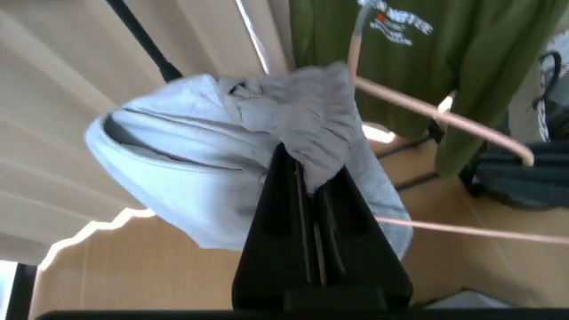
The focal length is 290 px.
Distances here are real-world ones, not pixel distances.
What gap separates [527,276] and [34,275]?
2070 mm

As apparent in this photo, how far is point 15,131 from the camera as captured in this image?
0.799 meters

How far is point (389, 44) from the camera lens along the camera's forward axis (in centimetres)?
62.3

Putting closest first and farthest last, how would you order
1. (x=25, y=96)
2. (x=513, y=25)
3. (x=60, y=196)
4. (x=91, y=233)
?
(x=513, y=25)
(x=25, y=96)
(x=60, y=196)
(x=91, y=233)

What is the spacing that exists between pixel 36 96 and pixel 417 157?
4.229 ft

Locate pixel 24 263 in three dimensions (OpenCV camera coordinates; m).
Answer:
(-1.246, 0.506, 1.378)

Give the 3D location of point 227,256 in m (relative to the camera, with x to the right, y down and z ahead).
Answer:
(-0.223, 0.400, 1.185)

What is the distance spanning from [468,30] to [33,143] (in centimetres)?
114.3

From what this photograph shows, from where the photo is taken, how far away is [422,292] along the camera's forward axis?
96.4 centimetres

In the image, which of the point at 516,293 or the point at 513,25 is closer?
the point at 513,25

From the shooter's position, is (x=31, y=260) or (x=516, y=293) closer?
(x=516, y=293)

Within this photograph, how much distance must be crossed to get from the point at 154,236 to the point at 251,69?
0.918 metres

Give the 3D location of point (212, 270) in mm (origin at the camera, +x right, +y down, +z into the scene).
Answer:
(-278, 452, 1165)

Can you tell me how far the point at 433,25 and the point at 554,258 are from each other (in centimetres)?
91.0

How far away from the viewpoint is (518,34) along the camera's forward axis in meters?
0.427

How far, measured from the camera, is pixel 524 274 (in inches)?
35.78

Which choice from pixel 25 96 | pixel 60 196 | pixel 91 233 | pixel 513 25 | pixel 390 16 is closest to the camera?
pixel 513 25

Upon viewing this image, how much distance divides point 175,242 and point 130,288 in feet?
0.866

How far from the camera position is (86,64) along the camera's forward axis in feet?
2.288

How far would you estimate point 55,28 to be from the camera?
2.015 ft

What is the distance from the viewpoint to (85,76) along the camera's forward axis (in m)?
0.723

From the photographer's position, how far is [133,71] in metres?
0.752

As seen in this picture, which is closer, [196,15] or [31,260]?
[196,15]
